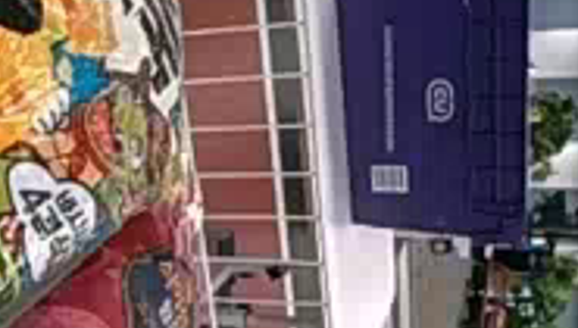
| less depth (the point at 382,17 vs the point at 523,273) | The point at 382,17 |
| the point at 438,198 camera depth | 1.24 m |
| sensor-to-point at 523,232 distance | 1.20 m |
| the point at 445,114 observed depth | 1.19 m |
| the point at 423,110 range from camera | 1.21 m |
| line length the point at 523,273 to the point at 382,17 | 9.72 m |
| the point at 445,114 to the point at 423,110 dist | 0.04 m |
